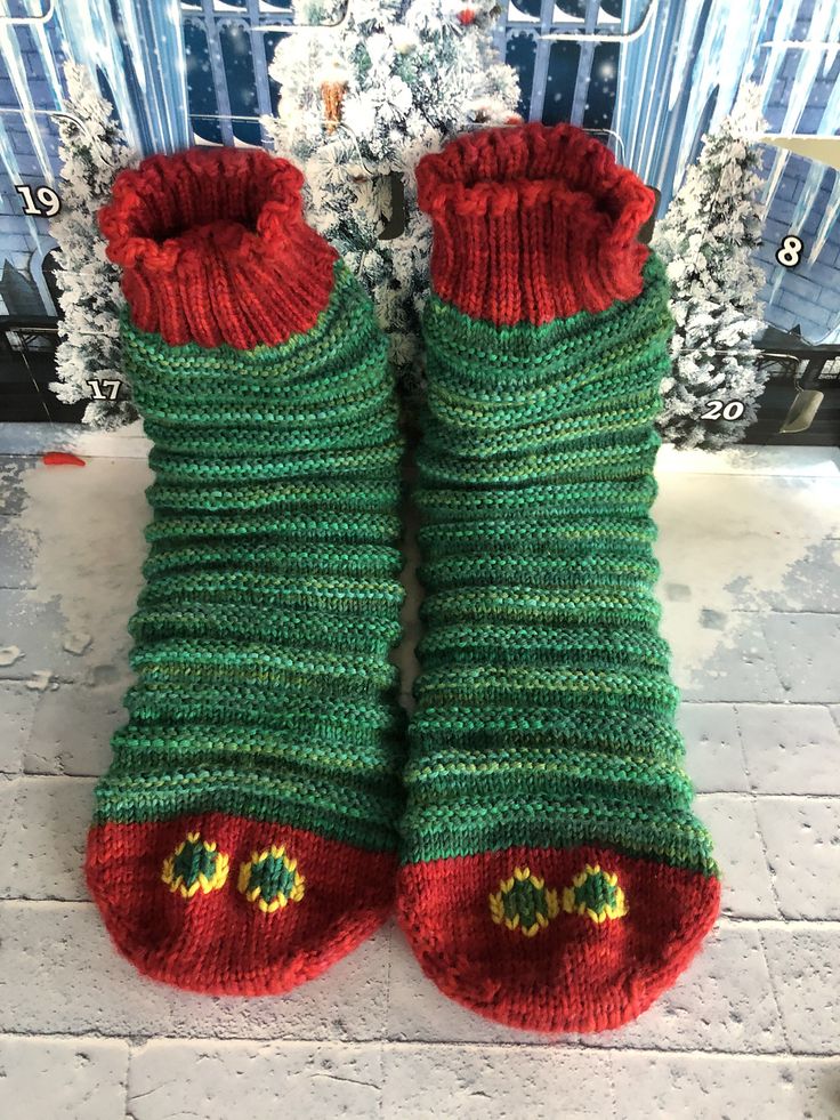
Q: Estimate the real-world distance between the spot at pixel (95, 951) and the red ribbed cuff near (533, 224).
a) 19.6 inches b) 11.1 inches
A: b)
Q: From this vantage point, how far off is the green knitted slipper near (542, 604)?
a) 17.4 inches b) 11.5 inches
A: a)
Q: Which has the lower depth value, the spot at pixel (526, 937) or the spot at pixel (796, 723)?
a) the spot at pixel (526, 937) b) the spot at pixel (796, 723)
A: a)
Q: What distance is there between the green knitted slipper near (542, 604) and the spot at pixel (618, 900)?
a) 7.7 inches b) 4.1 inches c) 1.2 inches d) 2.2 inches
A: b)
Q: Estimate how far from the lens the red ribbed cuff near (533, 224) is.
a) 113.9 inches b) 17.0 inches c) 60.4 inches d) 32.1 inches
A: b)
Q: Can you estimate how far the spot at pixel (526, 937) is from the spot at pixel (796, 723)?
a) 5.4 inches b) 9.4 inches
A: a)
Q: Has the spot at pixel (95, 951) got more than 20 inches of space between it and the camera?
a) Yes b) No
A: b)
